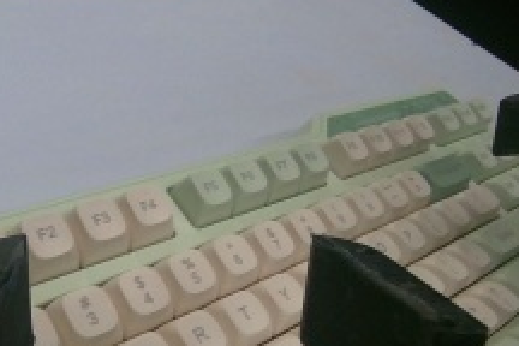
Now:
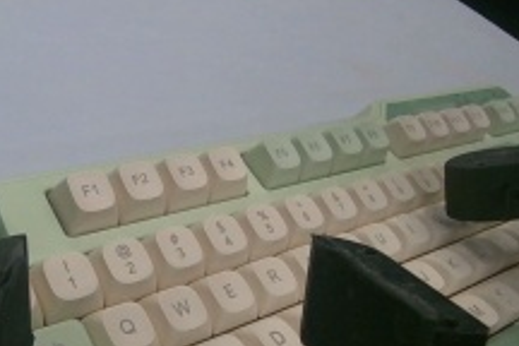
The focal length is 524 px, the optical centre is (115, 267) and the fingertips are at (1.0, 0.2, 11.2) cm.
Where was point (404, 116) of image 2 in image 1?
[345, 133]
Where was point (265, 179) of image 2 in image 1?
[194, 216]
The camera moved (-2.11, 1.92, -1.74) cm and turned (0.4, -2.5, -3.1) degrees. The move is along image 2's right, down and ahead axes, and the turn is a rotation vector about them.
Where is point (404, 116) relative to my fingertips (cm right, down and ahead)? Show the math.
Same point in image 1: (345, 133)
Lens distortion: small
Without the rotation = (345, 133) rotated by (-0.4, 2.5, 3.1) degrees = (379, 148)
Disparity in y = 148 - 116 = 32 px
Pixels from centre = 148 - 267 = -119 px
Depth = (focal length · move down - pixels from centre · move ahead) / disparity = (524 · 1.92 - (-119) · (-1.74)) / 32 = (1006.08 - 207.06) / 32 = 799.02 / 32 = 25.0 cm
Right of the camera ≈ 13.9 cm
Down from the camera ≈ -7.3 cm
From the fingertips = (right, down, depth) - fingertips = (13.9, -7.3, 25.0) - (1.0, 0.2, 11.2) = (12.9, -7.5, 13.8) cm
Between the fingers? no
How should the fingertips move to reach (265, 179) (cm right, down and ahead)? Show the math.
Same point in image 1: (194, 216)
Lens distortion: small
Without the rotation = (194, 216) rotated by (-0.4, 2.5, 3.1) degrees = (220, 224)
Disparity in x = 220 - 265 = -45 px
Pixels from centre = 220 - 115 = 105 px
Depth = (focal length · move right - pixels from centre · move ahead) / disparity = (524 · (-2.11) - 105 · (-1.74)) / (-45) = (-1105.64 - (-182.7)) / (-45) = -922.94 / (-45) = 20.5 cm
Right of the camera = (x - centre x) · depth / focal length = (265 - 115) · 20.5 / 524 = 5.9 cm
Down from the camera = (y - centre y) · depth / focal length = (179 - 267) · 20.5 / 524 = -3.4 cm
From the fingertips = (right, down, depth) - fingertips = (5.9, -3.4, 20.5) - (1.0, 0.2, 11.2) = (4.9, -3.6, 9.3) cm
Between the fingers? no
